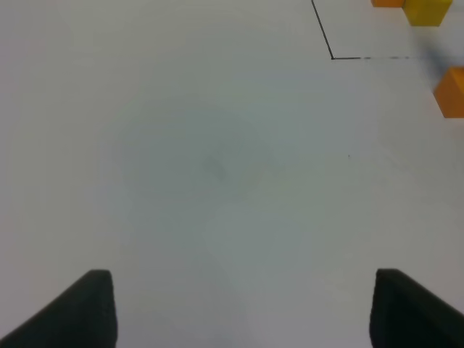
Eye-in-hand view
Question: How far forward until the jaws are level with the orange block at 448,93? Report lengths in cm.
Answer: approx. 36.4 centimeters

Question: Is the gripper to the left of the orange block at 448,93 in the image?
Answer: yes

